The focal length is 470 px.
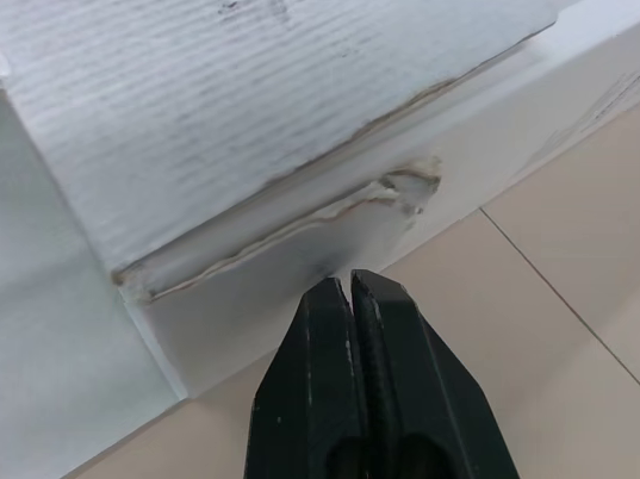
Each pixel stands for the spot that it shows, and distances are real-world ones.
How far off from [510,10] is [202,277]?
73 mm

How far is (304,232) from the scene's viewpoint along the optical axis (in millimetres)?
76

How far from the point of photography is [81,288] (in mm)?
138

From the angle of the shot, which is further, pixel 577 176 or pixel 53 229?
pixel 577 176

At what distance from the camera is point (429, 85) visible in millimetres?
76

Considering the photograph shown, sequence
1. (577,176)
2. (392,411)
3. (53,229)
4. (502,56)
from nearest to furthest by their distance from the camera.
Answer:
1. (392,411)
2. (502,56)
3. (53,229)
4. (577,176)

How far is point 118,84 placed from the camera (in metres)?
0.07

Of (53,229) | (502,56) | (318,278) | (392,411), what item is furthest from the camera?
(53,229)

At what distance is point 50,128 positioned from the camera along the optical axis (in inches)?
2.41

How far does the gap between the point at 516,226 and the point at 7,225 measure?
0.17m

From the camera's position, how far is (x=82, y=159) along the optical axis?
61 millimetres

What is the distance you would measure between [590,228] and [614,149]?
0.05 meters

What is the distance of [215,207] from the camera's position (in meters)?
0.06

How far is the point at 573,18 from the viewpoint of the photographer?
93 mm

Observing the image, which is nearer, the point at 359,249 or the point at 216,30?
the point at 216,30

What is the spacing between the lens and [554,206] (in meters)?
0.18

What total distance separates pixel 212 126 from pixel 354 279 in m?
0.04

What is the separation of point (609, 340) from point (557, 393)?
0.099 feet

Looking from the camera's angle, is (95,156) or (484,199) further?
(484,199)

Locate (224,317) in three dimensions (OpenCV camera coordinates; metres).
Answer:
(-0.017, 0.014, 0.084)

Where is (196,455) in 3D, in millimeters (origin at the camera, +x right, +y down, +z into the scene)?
(-33, 58, 124)

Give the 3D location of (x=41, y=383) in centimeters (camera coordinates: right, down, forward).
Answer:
(-7.6, 3.9, 12.5)
